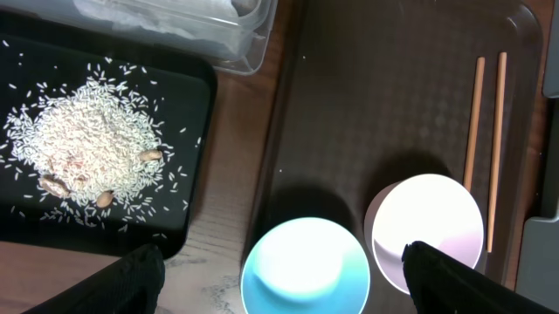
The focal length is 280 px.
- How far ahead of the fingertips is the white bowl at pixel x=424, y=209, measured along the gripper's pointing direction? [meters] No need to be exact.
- about 0.19 m
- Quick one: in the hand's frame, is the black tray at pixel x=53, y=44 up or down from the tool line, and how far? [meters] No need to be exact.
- up by 0.05 m
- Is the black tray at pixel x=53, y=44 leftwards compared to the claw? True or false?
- true
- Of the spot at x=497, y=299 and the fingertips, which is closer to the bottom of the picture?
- the spot at x=497, y=299
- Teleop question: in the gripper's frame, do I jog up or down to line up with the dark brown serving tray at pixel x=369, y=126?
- down
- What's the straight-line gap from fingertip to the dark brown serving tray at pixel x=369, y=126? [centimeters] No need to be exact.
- about 25 cm
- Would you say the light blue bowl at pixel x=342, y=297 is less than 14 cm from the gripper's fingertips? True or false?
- false
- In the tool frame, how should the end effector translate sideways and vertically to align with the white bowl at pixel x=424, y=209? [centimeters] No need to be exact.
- right by 16 cm, down by 12 cm
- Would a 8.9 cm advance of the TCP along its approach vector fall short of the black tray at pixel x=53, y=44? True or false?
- true
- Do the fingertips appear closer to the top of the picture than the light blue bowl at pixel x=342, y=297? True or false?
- true
